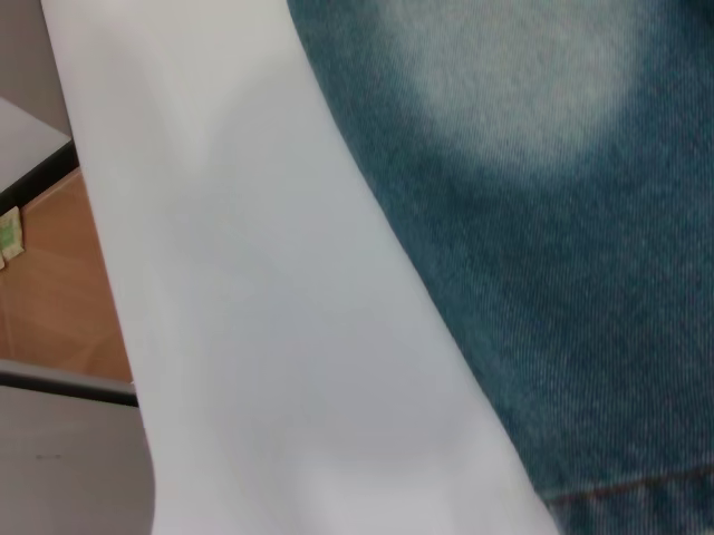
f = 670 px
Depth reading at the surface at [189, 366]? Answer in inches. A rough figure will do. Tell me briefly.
The depth is 11 inches.

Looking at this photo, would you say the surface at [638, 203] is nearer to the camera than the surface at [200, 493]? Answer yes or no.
yes

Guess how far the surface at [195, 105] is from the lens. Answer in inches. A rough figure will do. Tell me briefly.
Roughly 12 inches.

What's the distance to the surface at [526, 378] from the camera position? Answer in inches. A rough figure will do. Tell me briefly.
Its depth is about 8 inches.

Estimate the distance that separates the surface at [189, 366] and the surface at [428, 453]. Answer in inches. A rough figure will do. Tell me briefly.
Around 4 inches.

